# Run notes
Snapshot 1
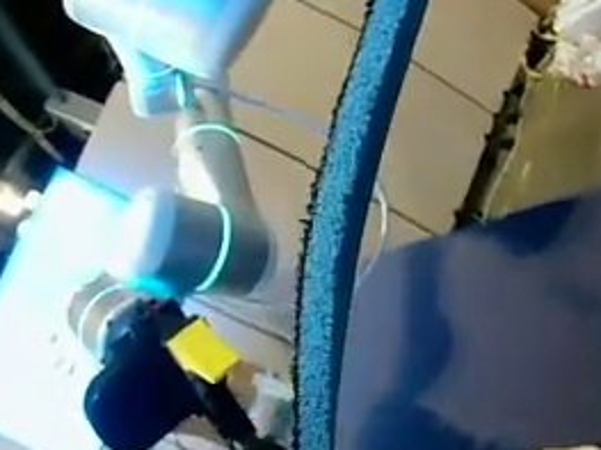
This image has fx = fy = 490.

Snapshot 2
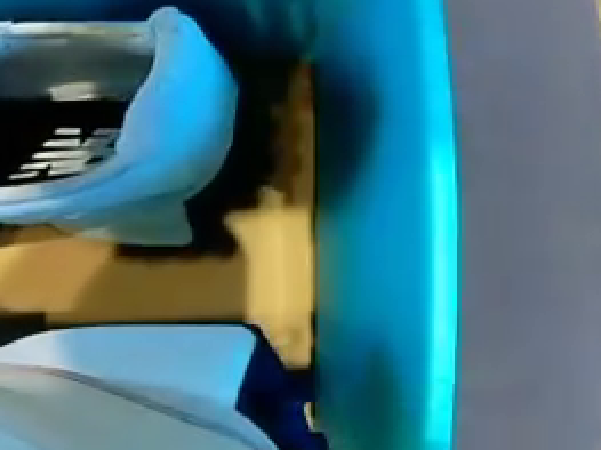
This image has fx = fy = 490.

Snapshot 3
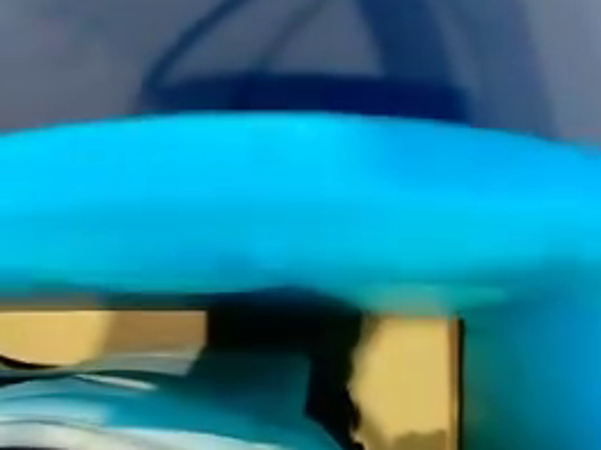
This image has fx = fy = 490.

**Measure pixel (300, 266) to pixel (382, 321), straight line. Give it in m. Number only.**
0.10

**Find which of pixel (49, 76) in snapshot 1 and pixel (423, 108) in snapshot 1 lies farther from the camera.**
pixel (49, 76) in snapshot 1

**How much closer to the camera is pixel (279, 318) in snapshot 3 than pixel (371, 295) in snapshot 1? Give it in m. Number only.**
0.78

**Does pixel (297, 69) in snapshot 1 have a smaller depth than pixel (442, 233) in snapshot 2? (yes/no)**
No.

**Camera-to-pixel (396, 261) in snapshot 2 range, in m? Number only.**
0.15

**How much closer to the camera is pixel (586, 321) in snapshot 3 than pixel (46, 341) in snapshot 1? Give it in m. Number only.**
1.50

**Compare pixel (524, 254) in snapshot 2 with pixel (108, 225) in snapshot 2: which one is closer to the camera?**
pixel (108, 225) in snapshot 2

